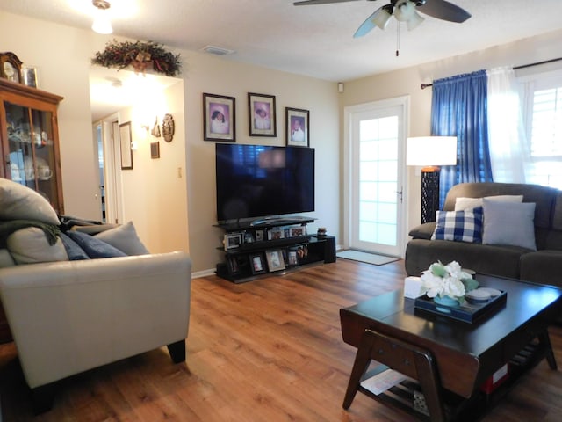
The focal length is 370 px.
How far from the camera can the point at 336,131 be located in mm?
5523

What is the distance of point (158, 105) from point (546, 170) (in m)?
4.37

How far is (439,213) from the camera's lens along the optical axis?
3.76 meters

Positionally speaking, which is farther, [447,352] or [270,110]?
[270,110]

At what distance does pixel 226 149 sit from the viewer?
4055 mm

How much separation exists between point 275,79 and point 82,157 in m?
2.54

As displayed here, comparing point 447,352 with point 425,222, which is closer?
point 447,352

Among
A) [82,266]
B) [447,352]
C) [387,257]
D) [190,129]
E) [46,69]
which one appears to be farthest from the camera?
[387,257]

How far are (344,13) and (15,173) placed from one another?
293cm

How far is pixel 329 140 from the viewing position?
5449mm

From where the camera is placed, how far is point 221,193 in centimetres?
409

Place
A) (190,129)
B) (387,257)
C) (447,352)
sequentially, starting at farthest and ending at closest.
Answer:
(387,257), (190,129), (447,352)

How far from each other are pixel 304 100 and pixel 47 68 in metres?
3.03

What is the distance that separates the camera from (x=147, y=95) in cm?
471

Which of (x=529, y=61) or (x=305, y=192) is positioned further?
(x=305, y=192)

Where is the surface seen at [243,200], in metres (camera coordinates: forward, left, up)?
(4.25, 0.43, 0.12)

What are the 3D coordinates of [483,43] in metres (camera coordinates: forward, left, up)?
(3.90, -2.15, 1.77)

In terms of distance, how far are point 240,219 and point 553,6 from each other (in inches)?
140

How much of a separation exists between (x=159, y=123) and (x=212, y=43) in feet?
4.14

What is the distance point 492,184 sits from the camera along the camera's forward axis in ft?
12.2

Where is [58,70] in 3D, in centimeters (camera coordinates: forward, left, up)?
(326, 197, 124)

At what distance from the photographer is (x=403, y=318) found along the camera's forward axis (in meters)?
1.76

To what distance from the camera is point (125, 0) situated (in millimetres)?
2803
